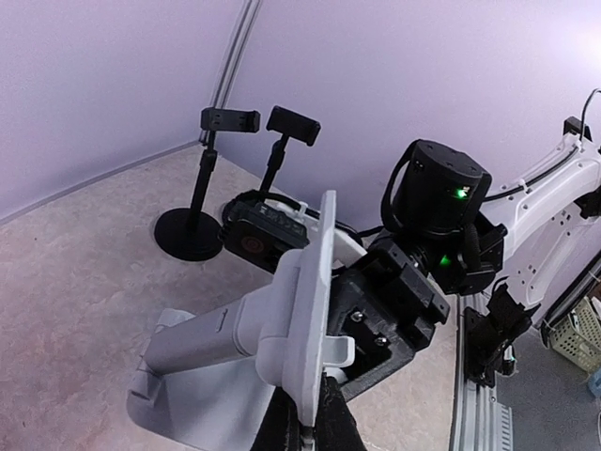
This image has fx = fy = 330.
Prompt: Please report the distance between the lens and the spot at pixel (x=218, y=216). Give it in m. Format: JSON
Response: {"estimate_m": 0.577}

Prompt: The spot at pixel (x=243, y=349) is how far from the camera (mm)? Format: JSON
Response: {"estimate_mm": 95}

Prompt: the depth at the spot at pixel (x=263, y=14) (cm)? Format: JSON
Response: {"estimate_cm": 66.9}

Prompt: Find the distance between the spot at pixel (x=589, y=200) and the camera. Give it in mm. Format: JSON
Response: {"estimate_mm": 312}

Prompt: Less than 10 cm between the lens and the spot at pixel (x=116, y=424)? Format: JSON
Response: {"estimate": false}

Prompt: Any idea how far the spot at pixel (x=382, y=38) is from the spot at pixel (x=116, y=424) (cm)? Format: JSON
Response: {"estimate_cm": 76.4}

